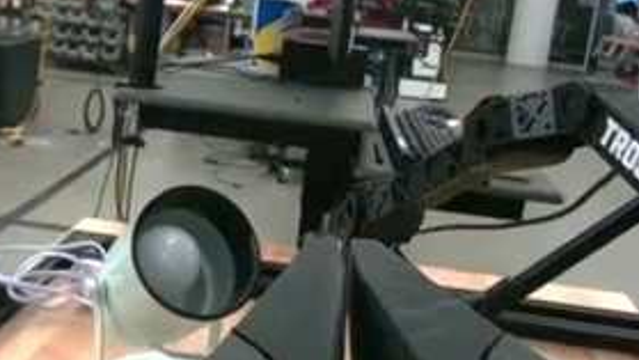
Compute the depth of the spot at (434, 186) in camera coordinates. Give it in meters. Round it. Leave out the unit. 0.69
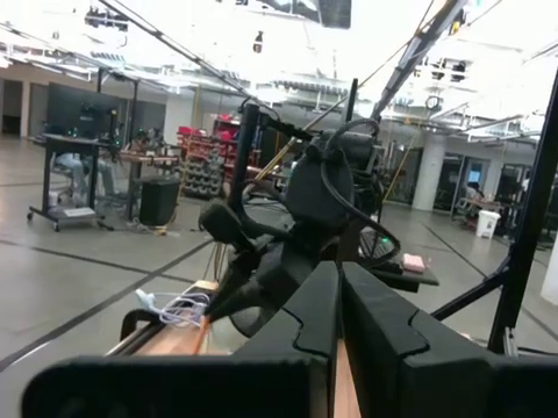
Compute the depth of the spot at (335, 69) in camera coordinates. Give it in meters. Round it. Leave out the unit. 4.49
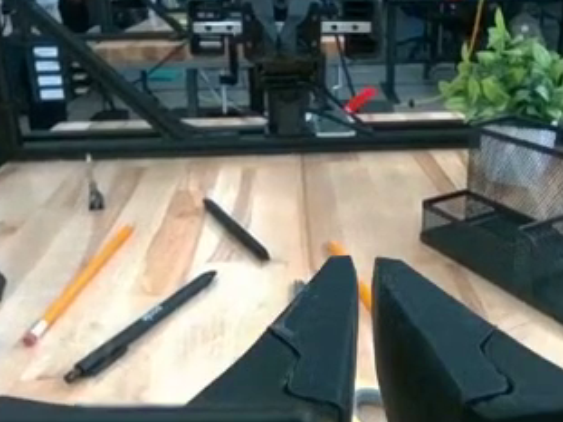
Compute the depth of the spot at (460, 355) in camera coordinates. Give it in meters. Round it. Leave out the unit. 0.07
